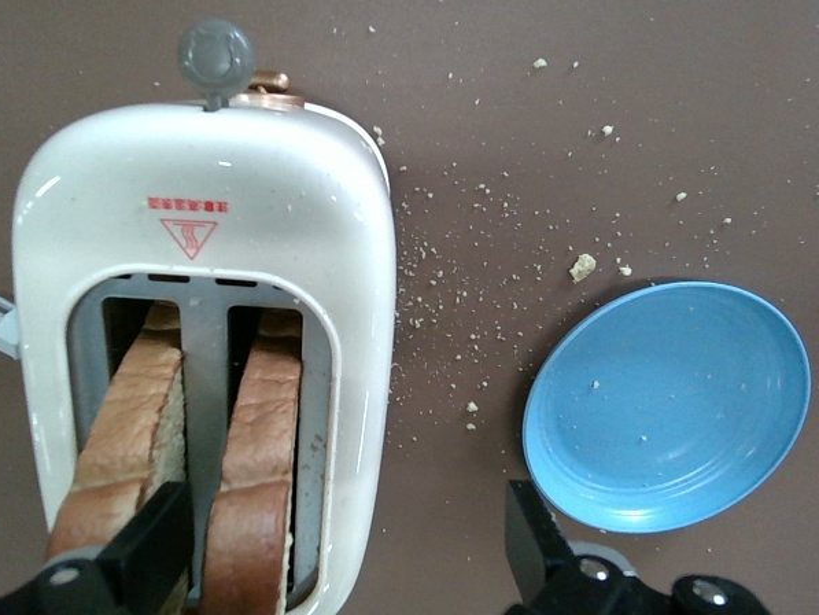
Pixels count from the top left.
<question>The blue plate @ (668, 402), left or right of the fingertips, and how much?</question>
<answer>That's 8.4 inches right.</answer>
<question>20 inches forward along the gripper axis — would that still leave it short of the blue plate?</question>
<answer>No</answer>
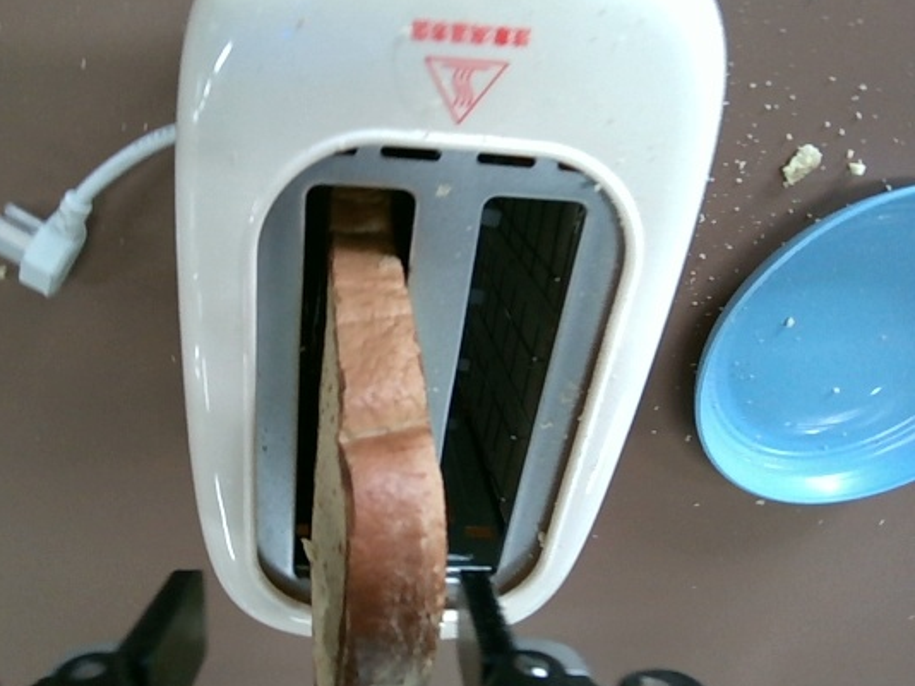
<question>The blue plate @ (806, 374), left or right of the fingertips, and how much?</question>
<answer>That's 10.1 inches right.</answer>
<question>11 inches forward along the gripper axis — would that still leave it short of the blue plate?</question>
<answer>No</answer>
